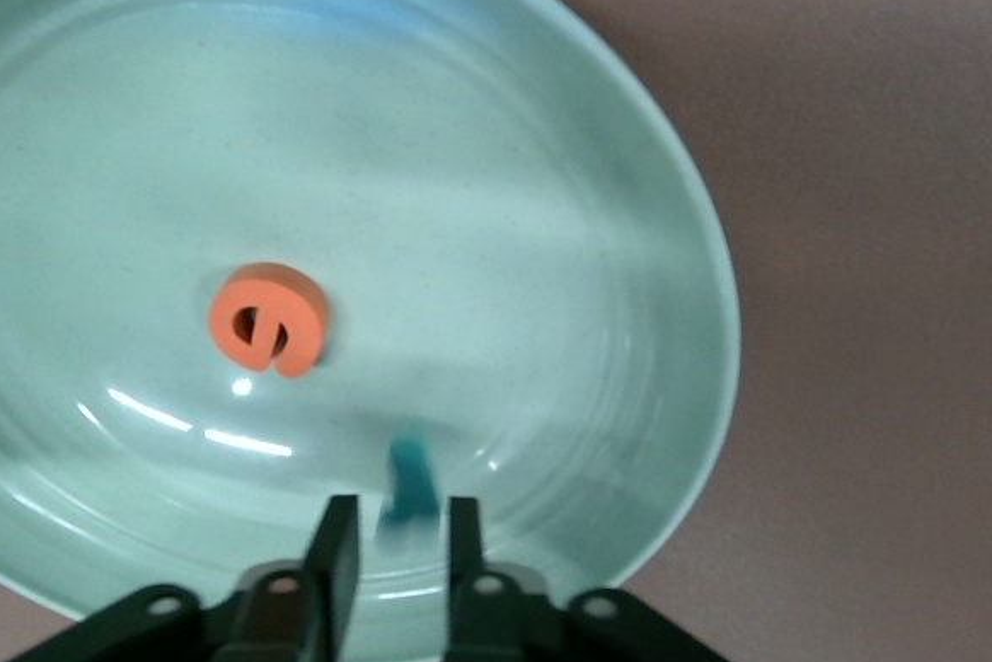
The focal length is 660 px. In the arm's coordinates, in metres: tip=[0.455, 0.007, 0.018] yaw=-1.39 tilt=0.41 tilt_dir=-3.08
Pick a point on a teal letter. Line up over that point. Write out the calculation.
Teal letter: at (409, 483)
Where the gripper would land: (412, 490)
Gap right in the image ≈ -0.002 m
Gap up in the image ≈ 0.002 m
Image right, in the arm's axes = (cos(yaw), sin(yaw)) = (cos(-1.39), sin(-1.39)) = (0.180, -0.984)
Image up, in the arm's axes = (-sin(yaw), cos(yaw)) = (0.984, 0.180)
Move = gap right · image right + gap up · image up = -0.002 · (0.180, -0.984) + 0.002 · (0.984, 0.180) = (0.002, 0.002) m
Target = tip + move = (0.455, 0.007) + (0.002, 0.002) = (0.457, 0.009) m
Length of the move = √(0.002² + 0.002²) = 0.003 m
Already lined up (within 0.02 m)? 0.003 < 0.02, so yes
